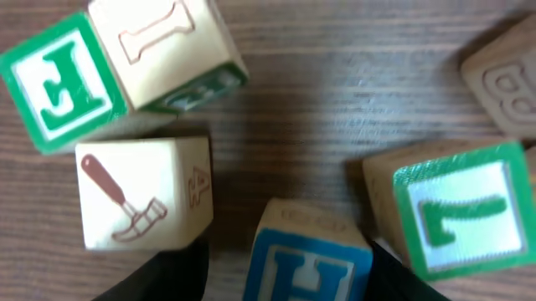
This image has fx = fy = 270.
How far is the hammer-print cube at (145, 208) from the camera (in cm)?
7.5
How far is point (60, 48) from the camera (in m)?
0.07
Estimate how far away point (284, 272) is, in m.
0.07
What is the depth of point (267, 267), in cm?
7.1
